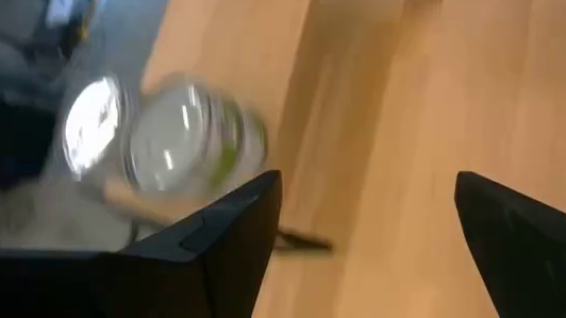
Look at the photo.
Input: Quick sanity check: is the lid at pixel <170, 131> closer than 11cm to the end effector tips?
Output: no
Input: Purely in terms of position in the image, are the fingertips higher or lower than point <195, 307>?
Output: higher
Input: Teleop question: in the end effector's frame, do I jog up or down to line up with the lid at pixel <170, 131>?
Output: down
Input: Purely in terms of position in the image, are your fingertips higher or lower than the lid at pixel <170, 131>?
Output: lower
